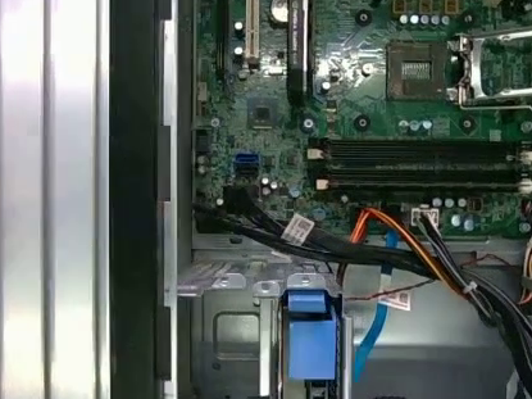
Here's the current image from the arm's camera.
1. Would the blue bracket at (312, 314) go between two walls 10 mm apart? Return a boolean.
False
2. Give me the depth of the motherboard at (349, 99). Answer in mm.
Maybe 365 mm.
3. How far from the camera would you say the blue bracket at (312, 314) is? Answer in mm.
Around 232 mm.
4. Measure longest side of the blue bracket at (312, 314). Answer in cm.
Probably 4.1 cm.
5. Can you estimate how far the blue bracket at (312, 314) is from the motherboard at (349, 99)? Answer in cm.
Around 18.9 cm, point to point.
